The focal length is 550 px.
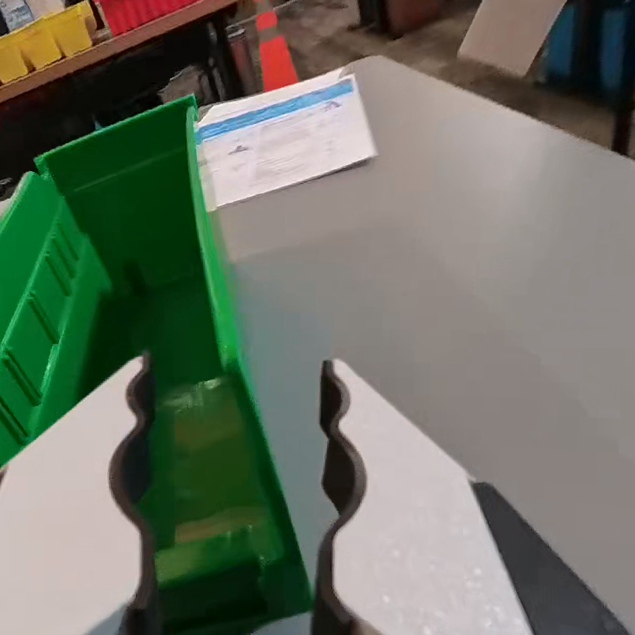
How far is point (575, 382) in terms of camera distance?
0.736 feet

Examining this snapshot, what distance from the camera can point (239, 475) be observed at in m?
0.210

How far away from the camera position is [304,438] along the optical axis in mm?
229

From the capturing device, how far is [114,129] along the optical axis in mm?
331

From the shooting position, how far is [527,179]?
0.375 m

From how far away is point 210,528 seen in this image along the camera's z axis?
191 mm

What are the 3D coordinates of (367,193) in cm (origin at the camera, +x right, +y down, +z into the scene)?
(3.0, -8.3, 41.9)

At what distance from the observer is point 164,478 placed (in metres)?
0.222

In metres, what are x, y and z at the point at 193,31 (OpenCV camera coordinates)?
(-0.388, -0.819, 1.736)

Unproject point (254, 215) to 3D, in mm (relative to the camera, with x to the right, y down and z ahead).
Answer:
(-54, -75, 442)

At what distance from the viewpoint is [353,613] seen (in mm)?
66

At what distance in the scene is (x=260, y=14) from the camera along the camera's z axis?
10.275 ft
